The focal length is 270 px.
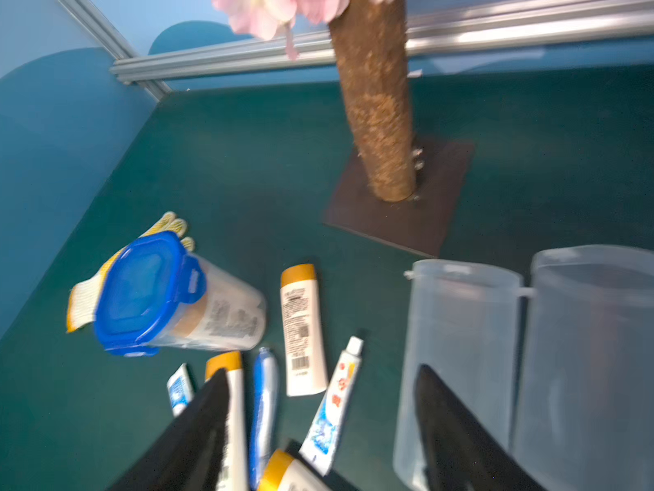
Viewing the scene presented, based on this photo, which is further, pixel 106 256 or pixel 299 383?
pixel 106 256

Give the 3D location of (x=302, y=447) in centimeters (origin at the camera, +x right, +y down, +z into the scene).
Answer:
(-2.3, 17.3, 26.3)

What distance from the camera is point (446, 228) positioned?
0.978 feet

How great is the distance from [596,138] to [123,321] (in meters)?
0.46

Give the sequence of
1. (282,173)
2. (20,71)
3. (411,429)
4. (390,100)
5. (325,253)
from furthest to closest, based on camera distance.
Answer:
(20,71)
(282,173)
(325,253)
(411,429)
(390,100)

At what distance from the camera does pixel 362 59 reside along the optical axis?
193mm

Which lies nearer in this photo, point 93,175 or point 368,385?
point 368,385

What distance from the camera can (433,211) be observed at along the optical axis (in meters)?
0.31

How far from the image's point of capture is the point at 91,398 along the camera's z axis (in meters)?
0.38

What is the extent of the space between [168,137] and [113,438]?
51.4 centimetres

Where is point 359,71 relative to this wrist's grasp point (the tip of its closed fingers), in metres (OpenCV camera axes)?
(0.027, -0.167, 0.103)

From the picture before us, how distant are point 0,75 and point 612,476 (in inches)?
35.18

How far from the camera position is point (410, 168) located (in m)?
0.29

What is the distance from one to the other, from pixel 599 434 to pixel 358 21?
31.1 centimetres

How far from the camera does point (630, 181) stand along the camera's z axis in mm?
261

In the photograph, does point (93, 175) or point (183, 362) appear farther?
point (93, 175)

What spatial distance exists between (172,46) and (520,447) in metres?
0.79

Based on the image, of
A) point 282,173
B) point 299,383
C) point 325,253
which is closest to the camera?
point 299,383

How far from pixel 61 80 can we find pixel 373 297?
27.75 inches

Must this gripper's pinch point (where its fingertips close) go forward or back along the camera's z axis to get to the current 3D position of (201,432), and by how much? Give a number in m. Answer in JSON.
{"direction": "back", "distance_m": 0.022}

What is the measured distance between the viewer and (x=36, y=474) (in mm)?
362

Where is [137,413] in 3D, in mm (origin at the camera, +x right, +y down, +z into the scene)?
(-236, 194, 344)

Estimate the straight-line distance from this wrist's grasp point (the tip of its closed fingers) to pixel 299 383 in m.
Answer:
0.19

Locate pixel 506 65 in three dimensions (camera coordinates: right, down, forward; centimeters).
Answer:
(22.6, -21.2, 34.6)

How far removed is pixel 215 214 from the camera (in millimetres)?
436

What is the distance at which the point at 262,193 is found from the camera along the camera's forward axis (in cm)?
41.7

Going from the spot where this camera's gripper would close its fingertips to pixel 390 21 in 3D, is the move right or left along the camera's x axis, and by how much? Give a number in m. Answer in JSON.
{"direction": "right", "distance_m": 0.044}
